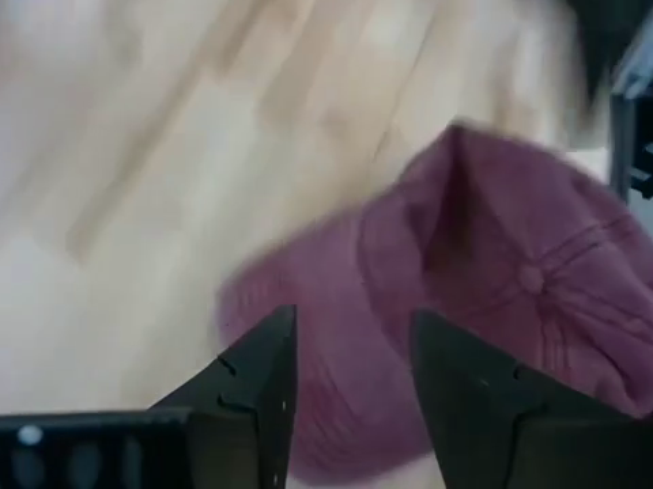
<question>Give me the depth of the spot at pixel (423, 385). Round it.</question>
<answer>roughly 0.09 metres</answer>
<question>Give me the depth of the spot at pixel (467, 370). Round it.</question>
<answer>roughly 0.08 metres</answer>
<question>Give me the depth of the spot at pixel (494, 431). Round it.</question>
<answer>roughly 0.07 metres</answer>
